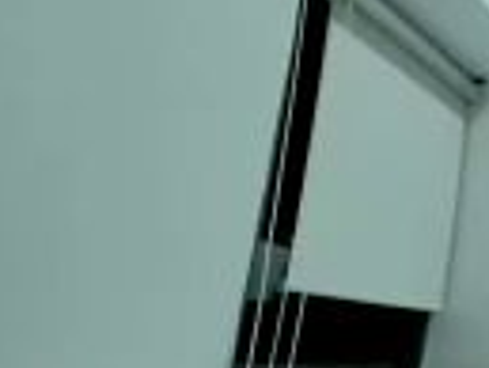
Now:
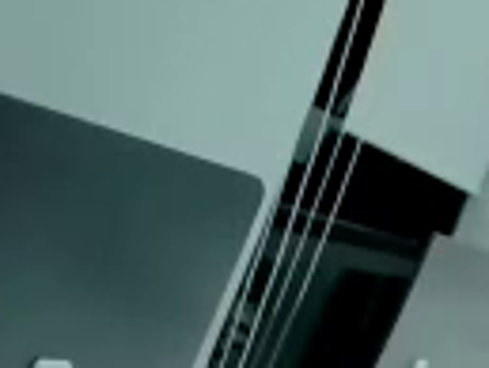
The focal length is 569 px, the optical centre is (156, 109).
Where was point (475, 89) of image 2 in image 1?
[416, 208]
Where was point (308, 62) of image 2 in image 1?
[242, 228]
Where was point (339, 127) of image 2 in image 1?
[281, 284]
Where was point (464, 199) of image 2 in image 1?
[426, 318]
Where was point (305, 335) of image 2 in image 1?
out of view
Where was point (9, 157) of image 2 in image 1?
out of view
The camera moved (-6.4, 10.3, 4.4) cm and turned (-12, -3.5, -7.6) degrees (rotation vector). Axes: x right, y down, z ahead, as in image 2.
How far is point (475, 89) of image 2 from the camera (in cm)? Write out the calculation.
In image 1: (416, 208)
Lens distortion: too large to triangulate
Depth by eye ≈ 117.5 cm
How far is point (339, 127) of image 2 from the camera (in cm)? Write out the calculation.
In image 1: (281, 284)
Lens distortion: too large to triangulate
Depth by eye ≈ 93.5 cm
